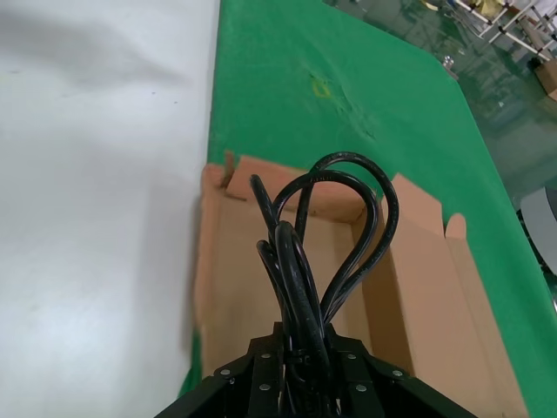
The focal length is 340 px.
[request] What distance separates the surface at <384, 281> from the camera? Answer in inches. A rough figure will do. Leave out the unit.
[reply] 15
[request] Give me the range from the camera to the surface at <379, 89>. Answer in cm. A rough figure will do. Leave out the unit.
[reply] 64
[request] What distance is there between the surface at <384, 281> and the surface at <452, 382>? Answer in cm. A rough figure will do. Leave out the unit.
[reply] 12
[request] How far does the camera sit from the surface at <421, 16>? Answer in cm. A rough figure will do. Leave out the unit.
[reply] 344
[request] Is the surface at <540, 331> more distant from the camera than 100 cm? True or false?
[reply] False
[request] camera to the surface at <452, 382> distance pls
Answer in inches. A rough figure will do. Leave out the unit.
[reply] 14
